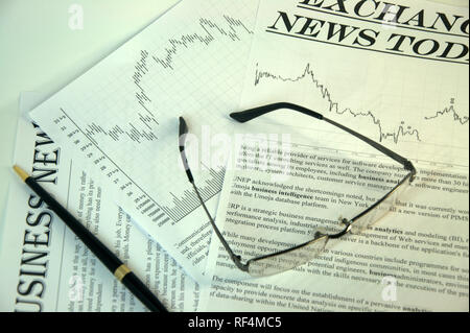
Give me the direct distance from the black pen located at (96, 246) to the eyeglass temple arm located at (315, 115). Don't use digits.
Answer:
sixteen centimetres
